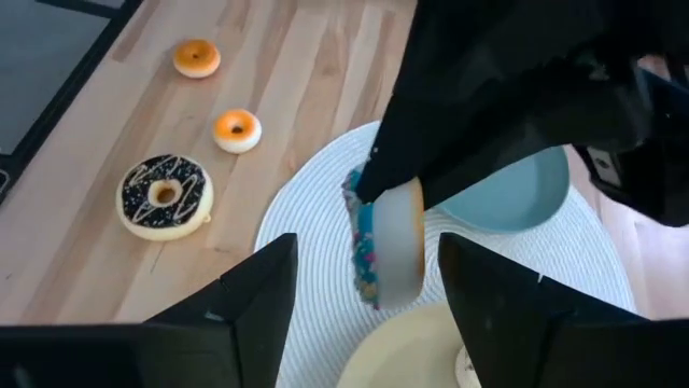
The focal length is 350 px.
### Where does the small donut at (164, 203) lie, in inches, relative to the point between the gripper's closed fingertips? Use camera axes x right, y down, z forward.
[-6.6, -0.4, 7.8]

